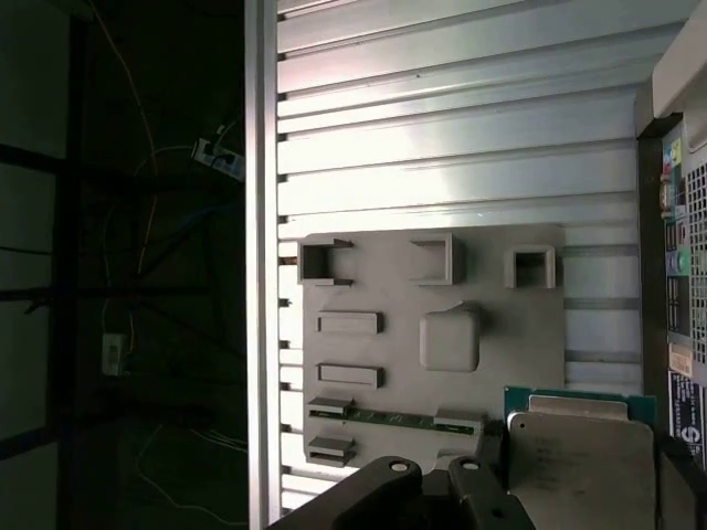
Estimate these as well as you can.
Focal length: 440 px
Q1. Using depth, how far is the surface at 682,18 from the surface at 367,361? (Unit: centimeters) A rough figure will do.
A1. It comes to 32 centimeters.

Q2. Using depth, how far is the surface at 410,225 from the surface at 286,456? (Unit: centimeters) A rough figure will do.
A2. It comes to 22 centimeters.

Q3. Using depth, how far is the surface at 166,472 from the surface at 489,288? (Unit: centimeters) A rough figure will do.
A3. It comes to 143 centimeters.

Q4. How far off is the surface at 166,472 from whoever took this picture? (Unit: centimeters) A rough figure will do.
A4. Its depth is about 140 centimeters.

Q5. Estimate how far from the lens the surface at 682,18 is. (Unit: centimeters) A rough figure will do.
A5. Approximately 29 centimeters.

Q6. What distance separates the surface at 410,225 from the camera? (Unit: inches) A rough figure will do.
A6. About 14 inches.

